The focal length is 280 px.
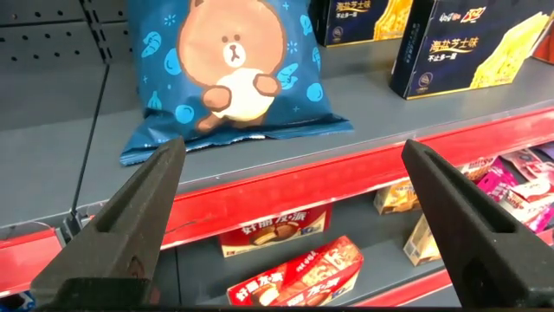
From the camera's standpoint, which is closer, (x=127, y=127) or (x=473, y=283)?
(x=473, y=283)

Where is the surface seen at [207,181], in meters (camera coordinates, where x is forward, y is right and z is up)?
(0.235, -0.056, -0.022)

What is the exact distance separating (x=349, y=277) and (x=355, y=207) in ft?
0.79

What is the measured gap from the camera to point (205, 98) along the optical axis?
0.23 metres

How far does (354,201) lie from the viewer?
75.7cm

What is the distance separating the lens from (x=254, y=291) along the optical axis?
47.4cm

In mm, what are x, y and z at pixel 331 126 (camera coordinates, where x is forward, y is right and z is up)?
(288, 56, 28)

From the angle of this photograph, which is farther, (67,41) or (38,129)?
(67,41)

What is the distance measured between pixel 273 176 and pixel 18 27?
0.38 metres

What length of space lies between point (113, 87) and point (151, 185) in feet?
1.05

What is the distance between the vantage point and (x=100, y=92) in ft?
1.13

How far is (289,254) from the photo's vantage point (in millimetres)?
655

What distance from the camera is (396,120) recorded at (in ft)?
1.00

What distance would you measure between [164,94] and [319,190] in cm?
15.7

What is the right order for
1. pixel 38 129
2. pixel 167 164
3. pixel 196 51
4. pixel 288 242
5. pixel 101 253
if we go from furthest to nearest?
pixel 288 242, pixel 38 129, pixel 196 51, pixel 167 164, pixel 101 253

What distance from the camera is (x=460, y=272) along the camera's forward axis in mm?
84

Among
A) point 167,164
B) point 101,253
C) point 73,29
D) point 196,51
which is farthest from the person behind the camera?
point 73,29

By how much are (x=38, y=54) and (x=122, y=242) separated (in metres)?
0.44

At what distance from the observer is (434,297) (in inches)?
26.17

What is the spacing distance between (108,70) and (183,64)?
0.24 meters

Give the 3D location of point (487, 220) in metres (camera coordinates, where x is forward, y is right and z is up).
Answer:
(0.081, 0.061, -0.019)

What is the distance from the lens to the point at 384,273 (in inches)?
25.19

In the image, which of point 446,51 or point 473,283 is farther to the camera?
point 446,51
